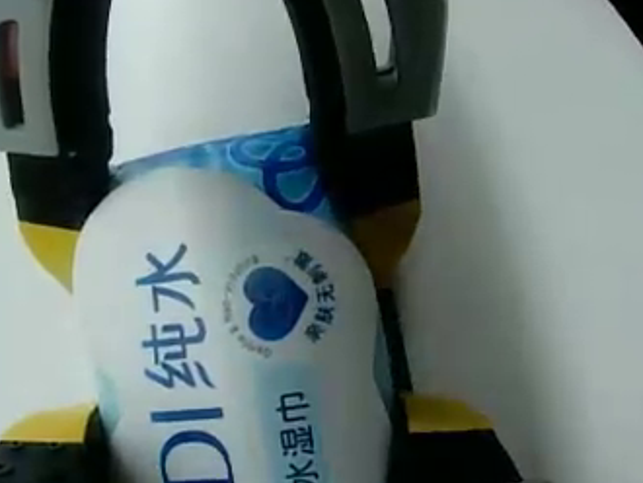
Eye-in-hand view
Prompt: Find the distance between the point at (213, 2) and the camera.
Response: Roughly 0.206 m from the viewpoint.

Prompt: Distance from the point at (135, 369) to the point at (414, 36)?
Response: Close to 0.094 m.

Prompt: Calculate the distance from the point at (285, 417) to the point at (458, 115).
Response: They're about 0.160 m apart.

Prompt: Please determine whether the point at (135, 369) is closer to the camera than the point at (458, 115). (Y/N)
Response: Y

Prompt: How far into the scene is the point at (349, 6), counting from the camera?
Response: It's roughly 0.069 m from the lens.

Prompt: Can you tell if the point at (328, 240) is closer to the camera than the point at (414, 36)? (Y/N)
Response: N

